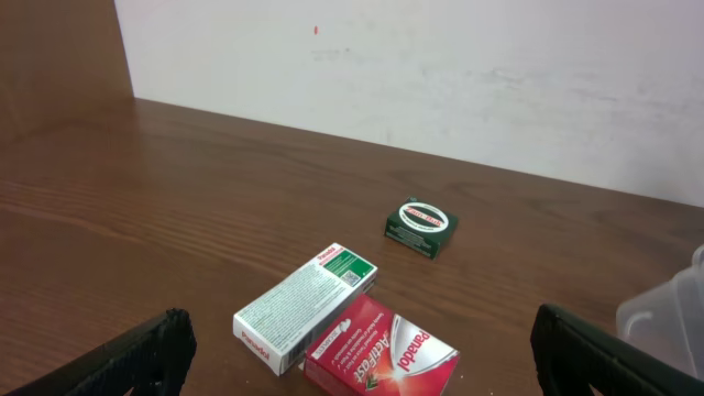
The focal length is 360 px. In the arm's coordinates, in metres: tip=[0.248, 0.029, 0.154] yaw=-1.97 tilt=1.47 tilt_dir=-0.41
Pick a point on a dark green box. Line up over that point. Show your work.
Dark green box: at (421, 226)
Going straight down, the gripper lands: below the picture
Error right in the picture: about 0.091 m
Error up in the picture: about 0.249 m
Picture right, in the arm's axes = (cos(yaw), sin(yaw)) = (cos(-1.97), sin(-1.97)) = (-0.389, -0.921)
Picture up, in the arm's axes = (-sin(yaw), cos(yaw)) = (0.921, -0.389)
Move = error right * picture right + error up * picture up = 0.091 * (-0.389, -0.921) + 0.249 * (0.921, -0.389) = (0.194, -0.181) m
Goal = tip + move = (0.248, 0.029) + (0.194, -0.181) = (0.442, -0.152) m
Distance to move = sqrt(0.194^2 + (-0.181)^2) = 0.265 m
Already lined up (within 0.02 m)? 0.265 >= 0.02, so no
